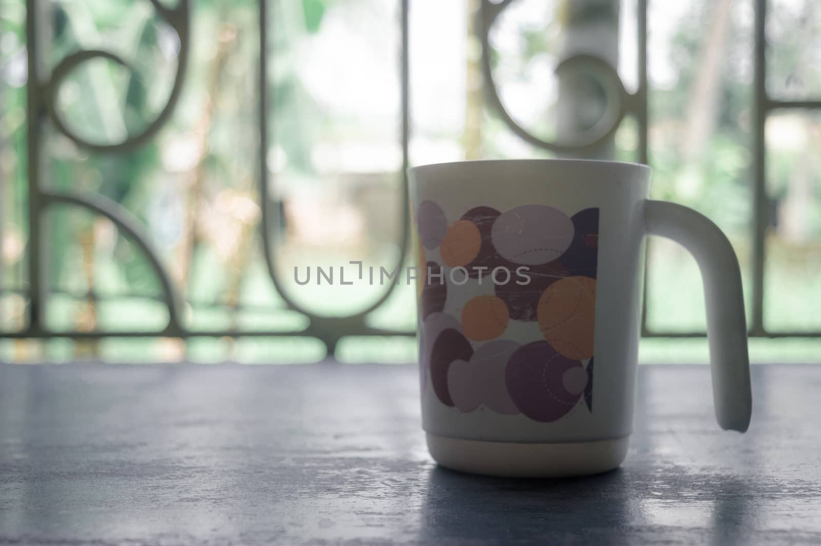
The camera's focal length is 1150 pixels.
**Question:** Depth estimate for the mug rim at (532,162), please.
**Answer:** 14.9 inches.

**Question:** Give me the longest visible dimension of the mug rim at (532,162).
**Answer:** 3.2 inches.

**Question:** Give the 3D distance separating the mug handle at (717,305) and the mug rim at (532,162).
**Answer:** 3.1 inches.

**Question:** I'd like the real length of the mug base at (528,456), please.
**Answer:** 2.5 inches.

